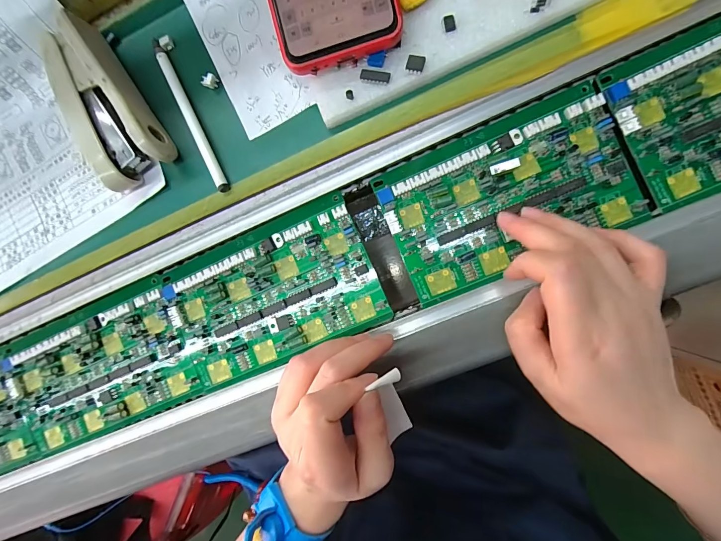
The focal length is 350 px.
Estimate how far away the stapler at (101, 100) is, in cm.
24.8
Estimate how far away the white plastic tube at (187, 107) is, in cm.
25.2
